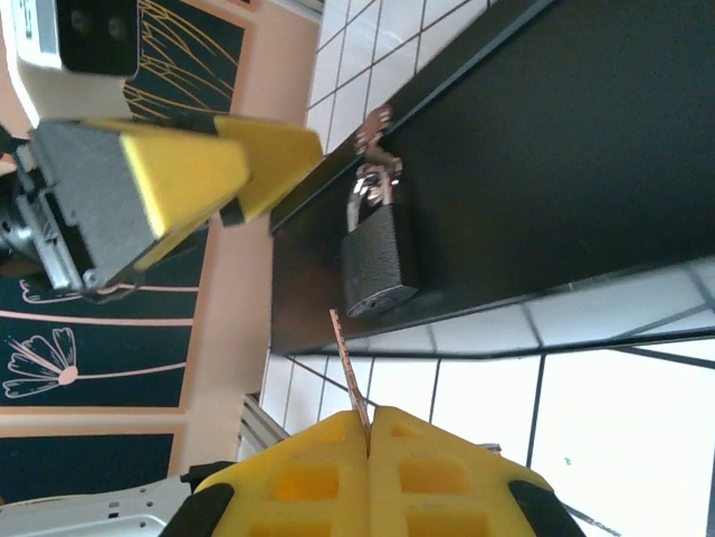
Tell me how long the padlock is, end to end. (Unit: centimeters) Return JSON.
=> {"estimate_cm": 5.2}
